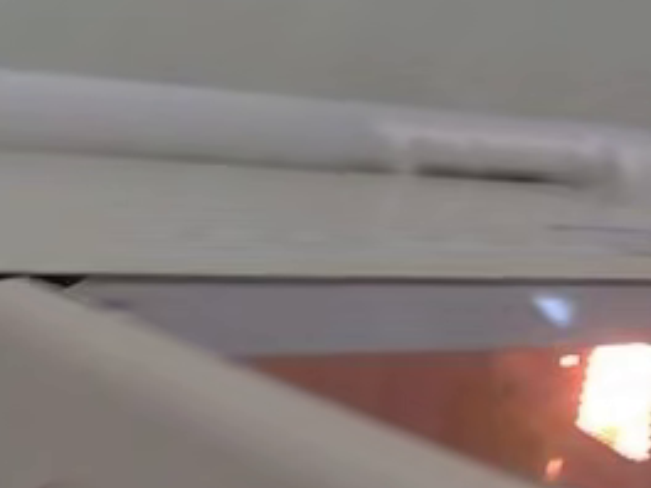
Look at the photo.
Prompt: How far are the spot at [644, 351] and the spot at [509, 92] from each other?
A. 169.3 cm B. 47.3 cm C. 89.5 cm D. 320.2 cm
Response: B. 47.3 cm

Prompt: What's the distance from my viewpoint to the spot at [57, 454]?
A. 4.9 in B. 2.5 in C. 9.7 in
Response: C. 9.7 in

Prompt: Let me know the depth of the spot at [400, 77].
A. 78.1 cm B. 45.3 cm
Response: A. 78.1 cm

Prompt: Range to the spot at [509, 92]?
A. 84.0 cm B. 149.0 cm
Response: A. 84.0 cm

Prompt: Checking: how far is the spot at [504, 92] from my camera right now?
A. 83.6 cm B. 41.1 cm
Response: A. 83.6 cm

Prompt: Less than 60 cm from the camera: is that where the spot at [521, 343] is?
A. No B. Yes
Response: B. Yes

